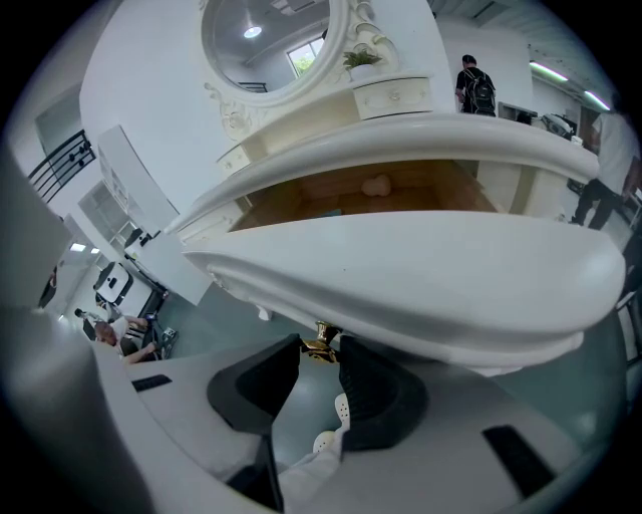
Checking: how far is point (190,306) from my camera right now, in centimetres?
131 cm
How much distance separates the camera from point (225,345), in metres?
0.86 m
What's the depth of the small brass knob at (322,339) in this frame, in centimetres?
10 cm
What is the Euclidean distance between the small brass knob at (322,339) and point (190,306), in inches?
77 in
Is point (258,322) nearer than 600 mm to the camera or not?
no
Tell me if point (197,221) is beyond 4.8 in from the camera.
yes
